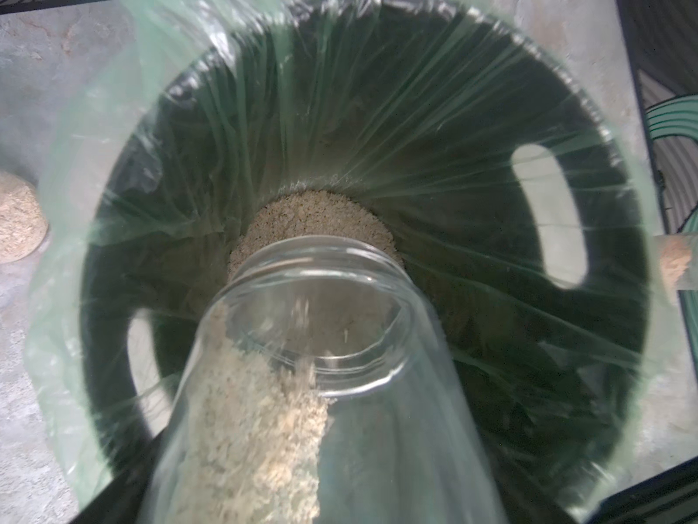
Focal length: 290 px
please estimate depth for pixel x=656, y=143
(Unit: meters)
0.497 m or so.

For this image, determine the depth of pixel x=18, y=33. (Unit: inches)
I'd say 10.6 in.

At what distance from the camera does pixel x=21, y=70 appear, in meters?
About 0.269 m.

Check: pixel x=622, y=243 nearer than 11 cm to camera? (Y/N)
N

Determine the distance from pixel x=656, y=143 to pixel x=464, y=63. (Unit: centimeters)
Estimated: 54.6 cm.

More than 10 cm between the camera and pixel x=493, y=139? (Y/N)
Y

